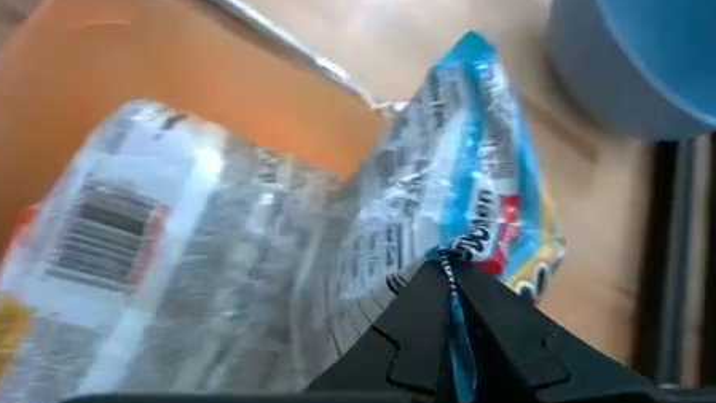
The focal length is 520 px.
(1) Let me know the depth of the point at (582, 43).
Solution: 28.2 centimetres
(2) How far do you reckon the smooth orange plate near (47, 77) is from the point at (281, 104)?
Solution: 7.4 centimetres
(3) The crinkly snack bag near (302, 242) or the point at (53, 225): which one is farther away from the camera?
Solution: the crinkly snack bag near (302, 242)
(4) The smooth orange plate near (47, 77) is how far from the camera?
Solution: 16.7 centimetres
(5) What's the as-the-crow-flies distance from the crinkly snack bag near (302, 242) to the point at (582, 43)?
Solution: 20.4 centimetres
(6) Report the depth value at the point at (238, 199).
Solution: 17.7 centimetres
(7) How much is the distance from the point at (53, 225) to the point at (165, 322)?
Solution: 4.3 centimetres
